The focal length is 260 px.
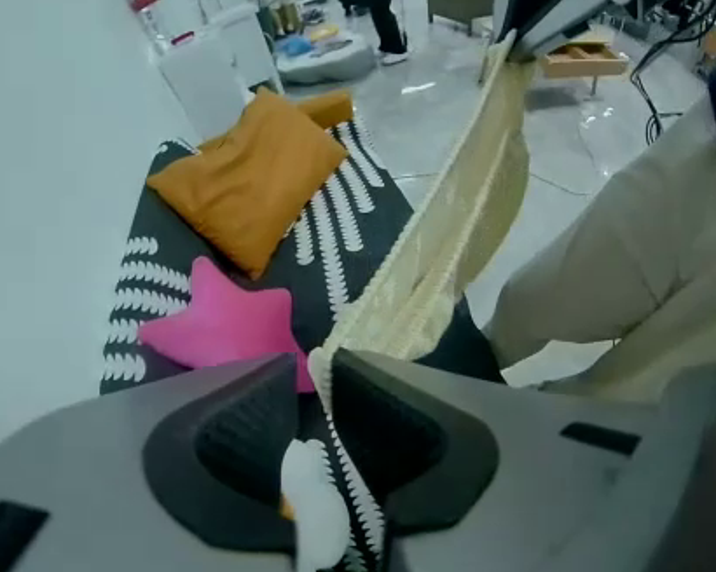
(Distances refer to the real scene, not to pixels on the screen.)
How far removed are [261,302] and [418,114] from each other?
1797mm

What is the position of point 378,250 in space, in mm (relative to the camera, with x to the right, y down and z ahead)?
(58, -99, 740)

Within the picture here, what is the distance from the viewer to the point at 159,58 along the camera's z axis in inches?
27.27

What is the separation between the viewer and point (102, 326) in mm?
386

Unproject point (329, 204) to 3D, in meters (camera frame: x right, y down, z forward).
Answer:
(-0.093, -0.269, 0.841)

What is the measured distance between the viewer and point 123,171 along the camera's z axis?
1.662ft

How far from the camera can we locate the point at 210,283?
547mm

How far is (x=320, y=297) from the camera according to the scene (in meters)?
0.704

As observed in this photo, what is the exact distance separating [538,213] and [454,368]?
109.5 cm

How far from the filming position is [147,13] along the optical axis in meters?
0.511

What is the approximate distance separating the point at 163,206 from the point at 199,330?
0.403 metres

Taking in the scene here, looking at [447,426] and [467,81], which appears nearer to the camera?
[447,426]

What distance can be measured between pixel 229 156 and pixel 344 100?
1.758 ft

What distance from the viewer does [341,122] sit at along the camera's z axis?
0.941m

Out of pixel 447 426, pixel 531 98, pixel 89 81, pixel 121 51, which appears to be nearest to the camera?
pixel 447 426

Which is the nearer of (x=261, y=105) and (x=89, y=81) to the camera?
(x=89, y=81)

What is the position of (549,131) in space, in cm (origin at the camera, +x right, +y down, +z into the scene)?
(132.9, -93.9, 140.2)

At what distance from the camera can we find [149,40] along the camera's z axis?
621mm

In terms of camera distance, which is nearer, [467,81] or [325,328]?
[325,328]

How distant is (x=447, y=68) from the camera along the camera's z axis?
73.73 inches

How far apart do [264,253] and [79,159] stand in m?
0.555

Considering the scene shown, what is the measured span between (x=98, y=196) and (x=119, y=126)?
29.6cm

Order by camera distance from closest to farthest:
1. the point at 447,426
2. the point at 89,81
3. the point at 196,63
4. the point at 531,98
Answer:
the point at 447,426 → the point at 89,81 → the point at 196,63 → the point at 531,98
